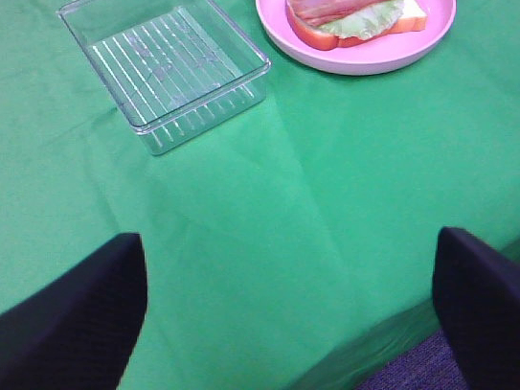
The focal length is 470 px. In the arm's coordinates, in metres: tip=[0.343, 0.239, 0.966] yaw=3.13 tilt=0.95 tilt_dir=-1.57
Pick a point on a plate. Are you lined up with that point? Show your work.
Plate: at (387, 54)
Going straight down, the gripper lands at: (288, 384)
Error right in the picture ≈ 0.102 m
Error up in the picture ≈ 0.303 m
Picture right, in the arm's axes = (cos(yaw), sin(yaw)) = (cos(3.13), sin(3.13)) = (-1.000, 0.012)
Picture up, in the arm's axes = (-sin(yaw), cos(yaw)) = (-0.012, -1.000)
Move = error right · picture right + error up · picture up = 0.102 · (-1.000, 0.012) + 0.303 · (-0.012, -1.000) = (-0.106, -0.302) m
Target = tip + move = (0.343, 0.239) + (-0.106, -0.302) = (0.237, -0.063) m
Distance to move = √((-0.106)² + (-0.302)²) = 0.320 m
Lined up (within 0.02 m)? 0.320 ≥ 0.02, so no
